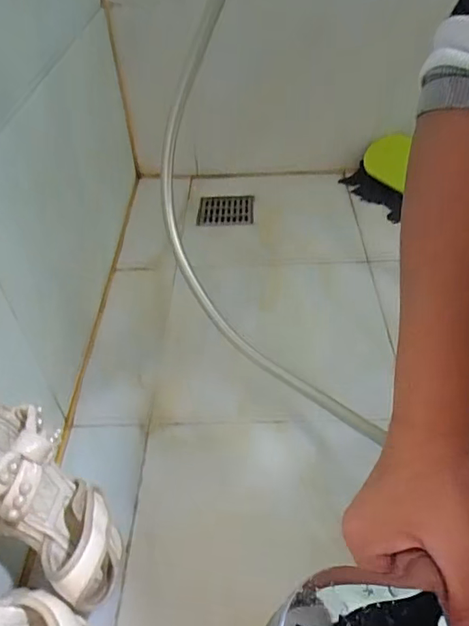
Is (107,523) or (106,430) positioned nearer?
(107,523)

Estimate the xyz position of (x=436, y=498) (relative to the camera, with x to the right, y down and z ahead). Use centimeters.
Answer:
(9.8, 9.0, 23.7)

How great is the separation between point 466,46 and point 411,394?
0.167 meters

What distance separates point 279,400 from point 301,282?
246 millimetres

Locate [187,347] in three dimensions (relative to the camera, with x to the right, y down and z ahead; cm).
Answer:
(-5.9, 4.3, 62.8)

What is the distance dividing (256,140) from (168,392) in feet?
1.784

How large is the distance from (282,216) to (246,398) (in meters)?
0.431

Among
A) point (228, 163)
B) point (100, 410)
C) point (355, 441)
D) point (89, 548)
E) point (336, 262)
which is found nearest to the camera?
point (89, 548)

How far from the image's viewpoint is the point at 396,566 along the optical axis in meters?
0.242

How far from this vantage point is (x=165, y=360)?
24.66 inches

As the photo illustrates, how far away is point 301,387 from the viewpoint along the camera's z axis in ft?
1.793

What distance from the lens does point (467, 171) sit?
0.242m

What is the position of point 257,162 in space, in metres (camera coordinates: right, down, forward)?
(0.046, -0.291, 0.996)

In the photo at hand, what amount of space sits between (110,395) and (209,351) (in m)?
0.130

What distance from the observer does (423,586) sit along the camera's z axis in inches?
9.19

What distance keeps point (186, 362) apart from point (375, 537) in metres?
0.398

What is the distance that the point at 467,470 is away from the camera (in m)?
0.238

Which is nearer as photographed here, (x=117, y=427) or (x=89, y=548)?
(x=89, y=548)

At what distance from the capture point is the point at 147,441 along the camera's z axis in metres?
0.559

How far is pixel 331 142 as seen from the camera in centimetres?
98.6

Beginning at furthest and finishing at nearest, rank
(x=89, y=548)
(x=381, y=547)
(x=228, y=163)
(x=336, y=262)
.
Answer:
(x=228, y=163), (x=336, y=262), (x=89, y=548), (x=381, y=547)

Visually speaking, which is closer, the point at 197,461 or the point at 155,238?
the point at 197,461

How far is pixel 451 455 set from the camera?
24.1cm
